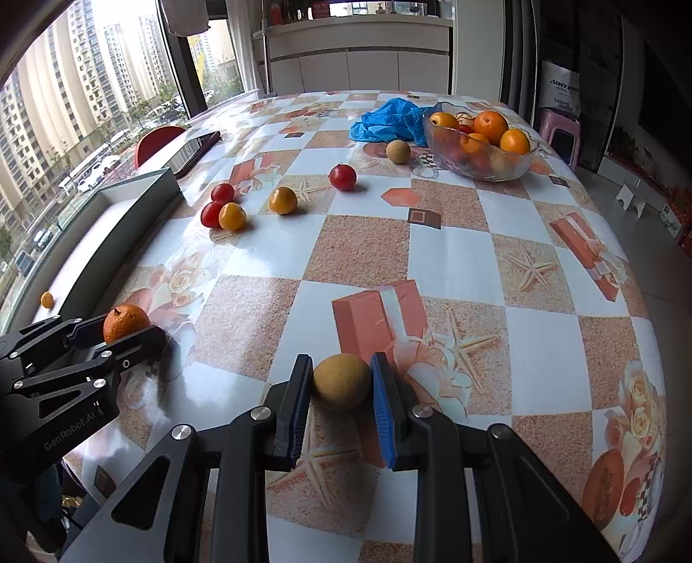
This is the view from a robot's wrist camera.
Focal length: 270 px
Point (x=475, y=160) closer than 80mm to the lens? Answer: no
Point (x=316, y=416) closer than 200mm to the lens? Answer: yes
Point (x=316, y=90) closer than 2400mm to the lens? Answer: yes
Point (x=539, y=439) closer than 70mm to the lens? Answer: no
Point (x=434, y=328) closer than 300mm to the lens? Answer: yes
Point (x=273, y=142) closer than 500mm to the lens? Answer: yes
